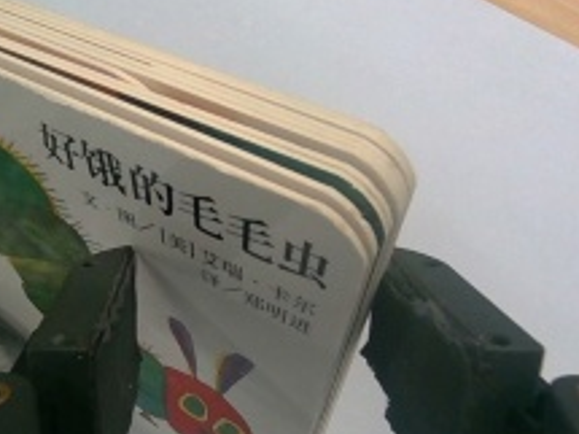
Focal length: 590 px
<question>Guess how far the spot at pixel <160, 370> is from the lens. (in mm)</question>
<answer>133 mm</answer>
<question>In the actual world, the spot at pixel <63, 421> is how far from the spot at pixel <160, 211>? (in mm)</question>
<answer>32 mm</answer>
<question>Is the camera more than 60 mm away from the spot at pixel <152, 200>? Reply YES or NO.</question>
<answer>YES</answer>
